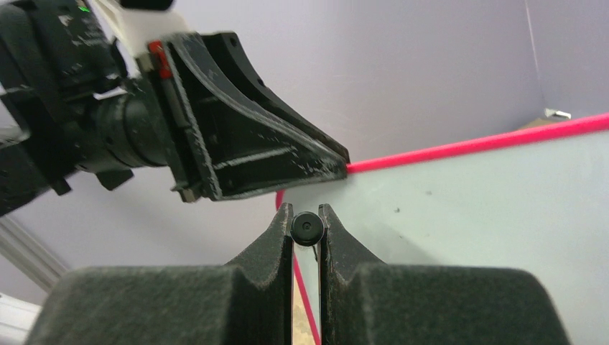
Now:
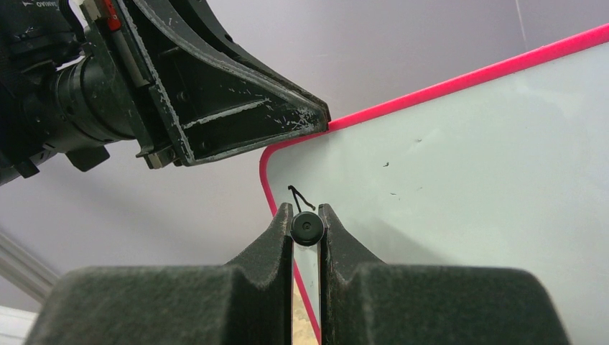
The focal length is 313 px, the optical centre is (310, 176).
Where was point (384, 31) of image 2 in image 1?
[400, 56]
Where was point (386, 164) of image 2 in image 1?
[399, 210]
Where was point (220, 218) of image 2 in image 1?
[229, 226]
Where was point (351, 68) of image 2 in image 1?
[366, 90]
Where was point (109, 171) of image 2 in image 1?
hidden
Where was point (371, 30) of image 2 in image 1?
[387, 54]
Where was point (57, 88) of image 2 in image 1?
[99, 119]
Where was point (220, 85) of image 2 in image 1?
[251, 127]
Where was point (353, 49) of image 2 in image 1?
[369, 72]
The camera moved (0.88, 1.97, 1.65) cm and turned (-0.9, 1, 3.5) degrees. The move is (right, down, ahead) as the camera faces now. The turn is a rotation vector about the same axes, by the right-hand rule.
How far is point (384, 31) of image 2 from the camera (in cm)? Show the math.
Match in image 1: (400, 56)
Lens distortion: small
Without the rotation = (400, 56) rotated by (0.9, -1, -3.5) degrees = (387, 46)
Parallax in y = 46 − 31 = 15 px
Pixels from centre = 46 − 176 = -130 px
Depth = (focal length × move down − pixels from centre × move ahead) / parallax = (313 × 1.97 − (-130) × 1.65) / 15 = (616.61 − (-214.5)) / 15 = 831.11 / 15 = 55.4 cm
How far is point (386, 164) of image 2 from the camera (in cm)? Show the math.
Match in image 1: (399, 210)
Lens distortion: small
Without the rotation = (399, 210) rotated by (0.9, -1, -3.5) degrees = (395, 200)
Parallax in y = 200 − 164 = 36 px
Pixels from centre = 200 − 176 = 24 px
Depth = (focal length × move down − pixels from centre × move ahead) / parallax = (313 × 1.97 − 24 × 1.65) / 36 = (616.61 − 39.6) / 36 = 577.01 / 36 = 16.0 cm
